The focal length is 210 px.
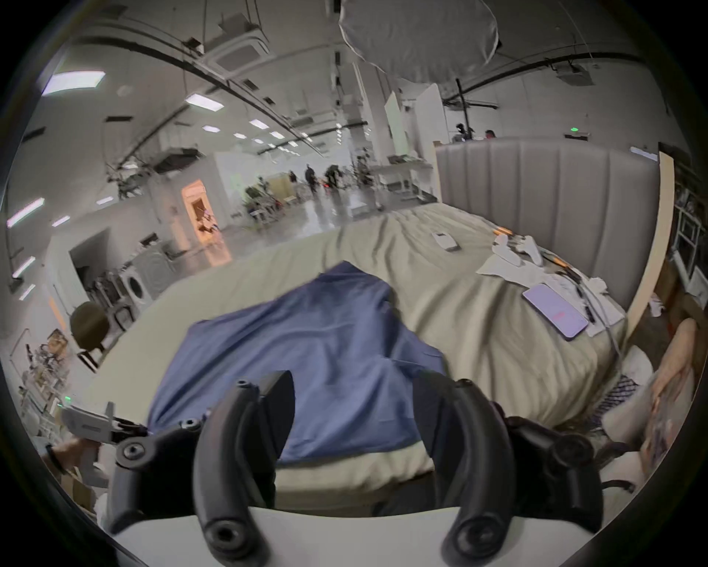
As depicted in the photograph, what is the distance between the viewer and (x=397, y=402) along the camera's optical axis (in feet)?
0.797

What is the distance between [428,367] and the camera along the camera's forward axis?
0.983 ft

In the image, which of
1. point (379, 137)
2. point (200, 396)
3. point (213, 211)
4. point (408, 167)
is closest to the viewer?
point (200, 396)

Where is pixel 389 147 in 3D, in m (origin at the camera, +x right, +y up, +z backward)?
(0.985, 3.844, -5.062)

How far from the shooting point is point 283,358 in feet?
1.295

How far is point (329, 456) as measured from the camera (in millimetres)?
220

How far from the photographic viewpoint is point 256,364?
389 millimetres

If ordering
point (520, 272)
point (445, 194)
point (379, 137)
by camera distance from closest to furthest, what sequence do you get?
point (520, 272) < point (445, 194) < point (379, 137)

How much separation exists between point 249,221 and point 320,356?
262.30 inches

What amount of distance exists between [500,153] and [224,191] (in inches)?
303.77

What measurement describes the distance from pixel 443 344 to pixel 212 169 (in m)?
8.130

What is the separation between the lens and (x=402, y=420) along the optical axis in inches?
9.09

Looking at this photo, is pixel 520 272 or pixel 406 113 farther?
pixel 406 113

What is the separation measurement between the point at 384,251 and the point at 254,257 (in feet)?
2.389

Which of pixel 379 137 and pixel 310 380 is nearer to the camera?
pixel 310 380

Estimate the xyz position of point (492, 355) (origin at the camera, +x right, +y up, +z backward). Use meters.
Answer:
(0.231, -0.120, -0.288)

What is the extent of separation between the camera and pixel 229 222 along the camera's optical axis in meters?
6.324

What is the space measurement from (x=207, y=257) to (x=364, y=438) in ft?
17.612

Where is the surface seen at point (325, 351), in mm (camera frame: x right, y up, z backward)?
(-55, -131, -389)

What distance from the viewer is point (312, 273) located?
0.702 metres

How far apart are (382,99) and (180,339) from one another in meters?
6.769

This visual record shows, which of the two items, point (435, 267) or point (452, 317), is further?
point (435, 267)

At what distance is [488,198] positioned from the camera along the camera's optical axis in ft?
2.276
